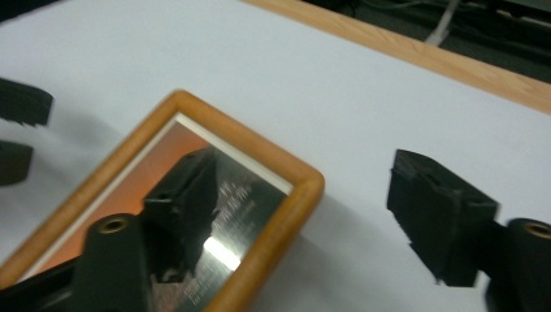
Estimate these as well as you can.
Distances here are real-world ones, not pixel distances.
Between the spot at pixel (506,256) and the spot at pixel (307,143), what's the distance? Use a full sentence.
The estimated distance from the spot at pixel (307,143) to the spot at pixel (506,256) is 18.5 cm.
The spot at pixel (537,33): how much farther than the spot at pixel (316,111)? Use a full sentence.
The difference in camera distance, the spot at pixel (537,33) minus the spot at pixel (316,111), is 130.0 cm.
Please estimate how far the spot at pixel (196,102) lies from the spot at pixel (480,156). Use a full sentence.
As the crow flies, the spot at pixel (196,102) to the spot at pixel (480,156) is 23.1 cm.
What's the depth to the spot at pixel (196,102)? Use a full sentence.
In camera coordinates, the spot at pixel (196,102) has a depth of 18.1 cm.
